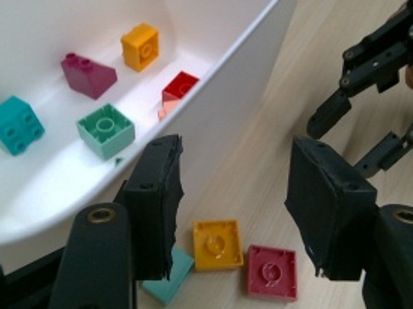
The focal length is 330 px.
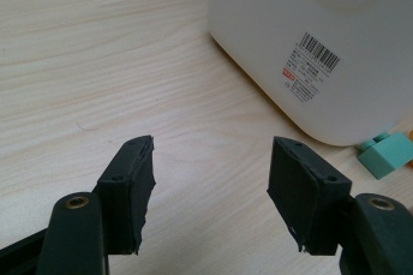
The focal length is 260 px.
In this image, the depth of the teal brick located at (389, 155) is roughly 6.5 inches.
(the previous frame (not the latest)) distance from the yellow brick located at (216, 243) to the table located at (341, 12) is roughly 13.8 inches
